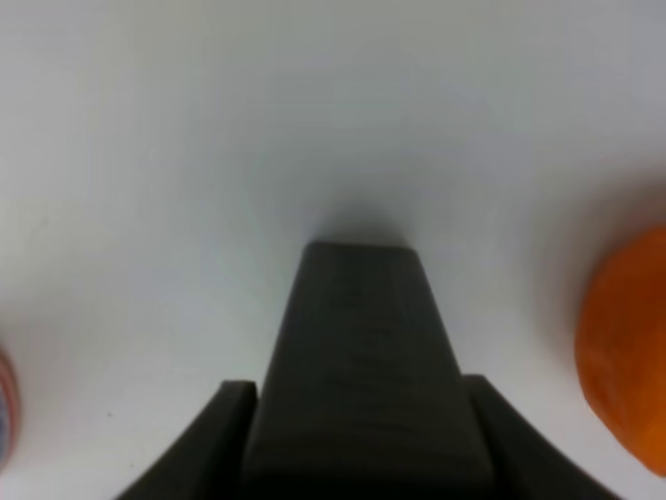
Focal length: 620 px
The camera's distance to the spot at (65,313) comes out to 186 mm.
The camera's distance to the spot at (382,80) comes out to 172 mm.
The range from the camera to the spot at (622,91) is 176 mm.
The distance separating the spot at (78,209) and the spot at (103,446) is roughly 89 mm.
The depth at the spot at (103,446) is 107 mm.
